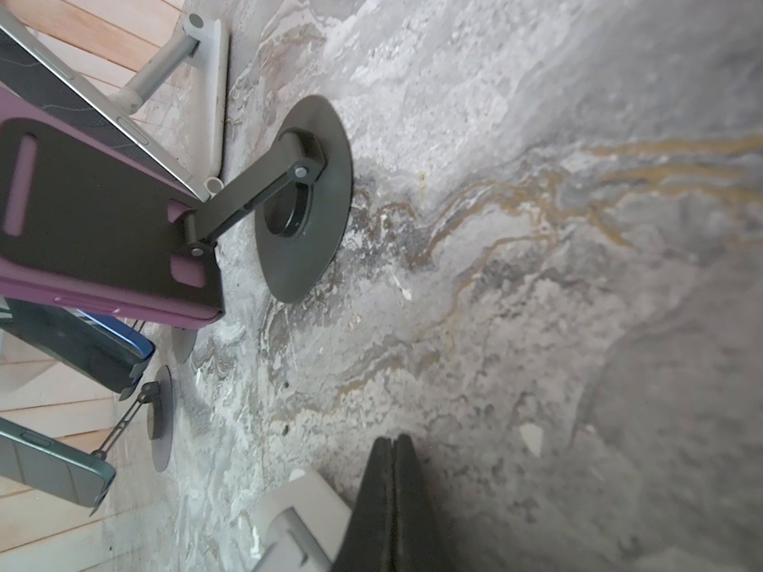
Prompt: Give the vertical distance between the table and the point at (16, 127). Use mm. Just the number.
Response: 90

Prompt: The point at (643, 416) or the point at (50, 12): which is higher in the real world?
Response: point at (50, 12)

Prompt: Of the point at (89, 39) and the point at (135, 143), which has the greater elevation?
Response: point at (89, 39)

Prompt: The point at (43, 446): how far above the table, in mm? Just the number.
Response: 75

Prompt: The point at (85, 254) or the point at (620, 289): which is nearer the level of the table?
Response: point at (620, 289)

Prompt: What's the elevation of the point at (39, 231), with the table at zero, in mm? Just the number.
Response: 81

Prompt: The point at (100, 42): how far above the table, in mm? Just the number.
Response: 61

